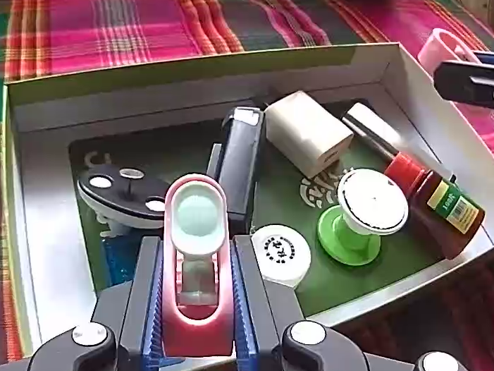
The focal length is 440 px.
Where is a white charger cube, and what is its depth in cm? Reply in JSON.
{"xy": [307, 132], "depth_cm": 21.3}
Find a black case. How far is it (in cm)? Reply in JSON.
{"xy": [240, 153], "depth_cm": 19.1}
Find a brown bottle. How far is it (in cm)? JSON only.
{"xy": [440, 202], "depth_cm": 18.0}
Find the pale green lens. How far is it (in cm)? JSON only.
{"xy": [196, 223], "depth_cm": 11.3}
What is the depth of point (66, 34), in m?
0.285
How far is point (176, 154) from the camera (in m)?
0.222
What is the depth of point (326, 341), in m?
0.073
